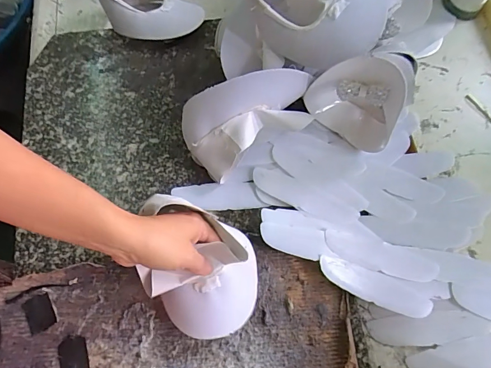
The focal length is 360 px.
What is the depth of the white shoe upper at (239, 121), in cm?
42.6
